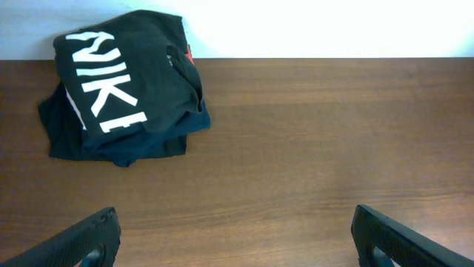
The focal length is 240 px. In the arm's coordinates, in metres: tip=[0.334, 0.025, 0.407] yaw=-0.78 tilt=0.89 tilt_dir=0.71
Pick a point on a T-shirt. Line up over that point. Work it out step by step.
T-shirt: pixel (129, 75)
Where the gripper would land: (213, 239)
Error right in the picture ≈ -0.169 m
Error up in the picture ≈ 0.266 m
Picture right, in the arm's axes = (cos(yaw), sin(yaw)) = (cos(-0.78), sin(-0.78)) = (0.711, -0.703)
Picture up, in the arm's axes = (-sin(yaw), cos(yaw)) = (0.703, 0.711)
Move = error right × picture right + error up × picture up = -0.169 × (0.711, -0.703) + 0.266 × (0.703, 0.711) = (0.067, 0.308) m
Target = tip + move = (0.334, 0.025) + (0.067, 0.308) = (0.401, 0.333) m
Length of the move = √(0.067² + 0.308²) = 0.315 m
Lined up to begin with (within 0.02 m)? 0.315 ≥ 0.02, so no
